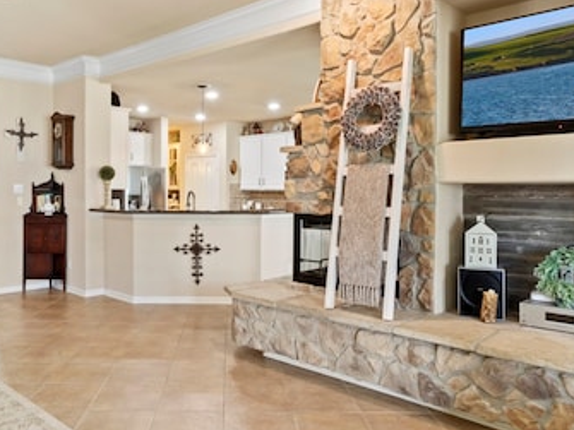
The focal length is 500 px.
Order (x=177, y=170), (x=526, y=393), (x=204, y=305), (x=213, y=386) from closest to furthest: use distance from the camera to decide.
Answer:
(x=526, y=393) → (x=213, y=386) → (x=204, y=305) → (x=177, y=170)

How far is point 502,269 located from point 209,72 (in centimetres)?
369

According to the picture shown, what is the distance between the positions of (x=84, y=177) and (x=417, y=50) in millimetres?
4050

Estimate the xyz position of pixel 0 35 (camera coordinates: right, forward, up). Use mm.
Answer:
(-2827, 4514, 1779)

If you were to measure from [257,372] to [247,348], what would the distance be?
493mm

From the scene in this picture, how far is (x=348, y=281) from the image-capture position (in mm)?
3317

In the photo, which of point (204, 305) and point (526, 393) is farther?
point (204, 305)

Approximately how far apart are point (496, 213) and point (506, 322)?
72 cm

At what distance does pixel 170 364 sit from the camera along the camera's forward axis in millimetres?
3563

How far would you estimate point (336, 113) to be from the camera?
3.64 m

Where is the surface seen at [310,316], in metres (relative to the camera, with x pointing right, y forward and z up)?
(0.13, 3.42, -0.67)

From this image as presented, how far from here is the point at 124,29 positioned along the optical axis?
179 inches

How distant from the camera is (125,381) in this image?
3206 mm

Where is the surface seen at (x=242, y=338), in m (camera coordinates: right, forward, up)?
(-0.36, 3.80, -0.92)

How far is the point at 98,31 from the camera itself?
4549 mm

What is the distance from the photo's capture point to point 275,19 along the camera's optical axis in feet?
13.3

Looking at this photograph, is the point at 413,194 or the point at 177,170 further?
the point at 177,170

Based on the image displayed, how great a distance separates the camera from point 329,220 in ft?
12.8

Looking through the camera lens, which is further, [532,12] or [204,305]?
[204,305]

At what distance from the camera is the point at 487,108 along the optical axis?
3253mm

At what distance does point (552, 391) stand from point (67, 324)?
375 cm

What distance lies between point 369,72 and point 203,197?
6297 millimetres

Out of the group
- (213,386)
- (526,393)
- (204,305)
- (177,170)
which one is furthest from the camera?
(177,170)
